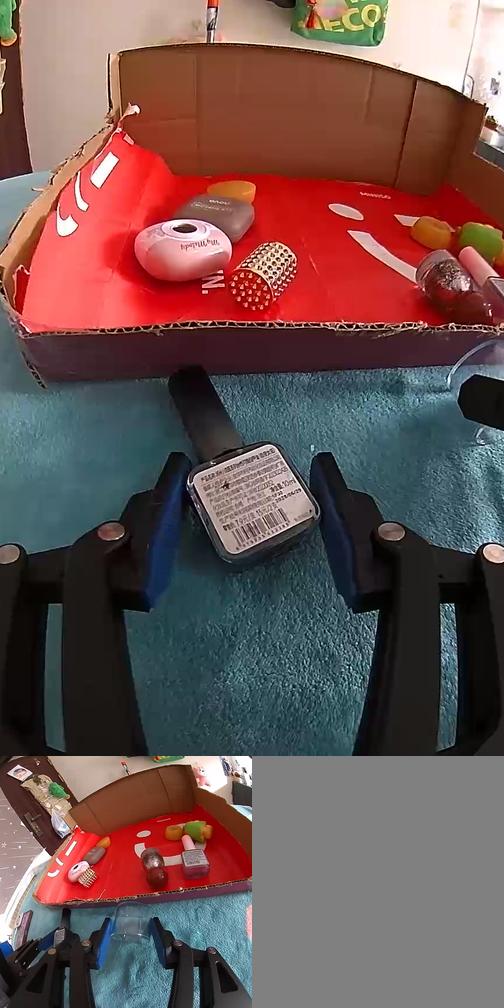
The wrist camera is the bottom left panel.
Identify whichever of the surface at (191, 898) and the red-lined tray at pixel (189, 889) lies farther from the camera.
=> the surface at (191, 898)
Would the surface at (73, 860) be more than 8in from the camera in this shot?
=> yep
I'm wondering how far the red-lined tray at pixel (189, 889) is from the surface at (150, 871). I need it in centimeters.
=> roughly 6.4cm
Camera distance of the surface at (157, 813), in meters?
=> roughly 0.274m
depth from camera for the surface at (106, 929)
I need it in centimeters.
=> roughly 9.5cm
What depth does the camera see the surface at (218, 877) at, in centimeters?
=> roughly 11.5cm
